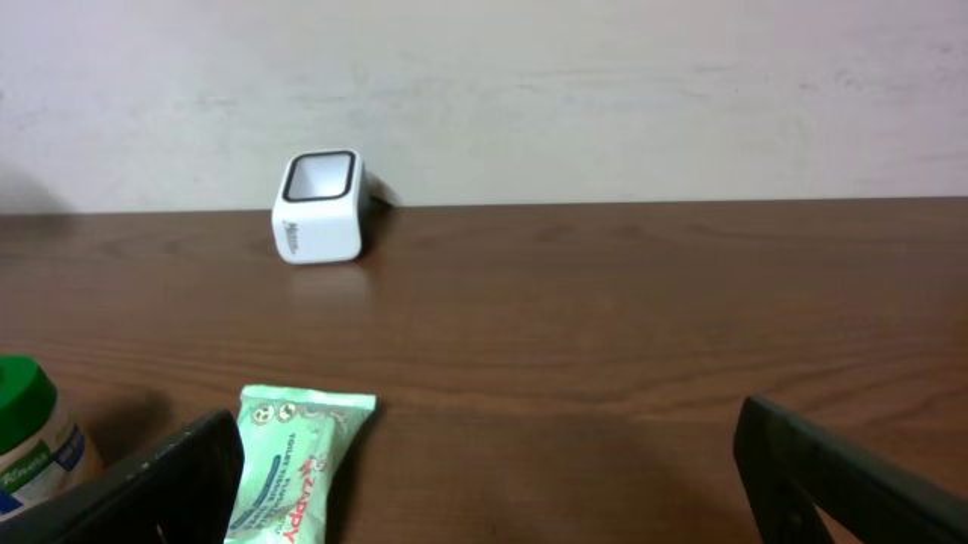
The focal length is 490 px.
gripper-frame offset to the bottle @ (49, 454) (mm)? Reply in plain English. 229 mm to the left, 125 mm down and 120 mm forward, gripper frame.
Compute the lateral displacement of the mint packet @ (300, 423) from the center of the fingertips. Answer in mm. Reply in plain English. Probably 104 mm to the left.
Estimate how far from the lens the mint packet @ (300, 423) is. Answer in mm. Reply in plain English. Estimated at 282 mm.
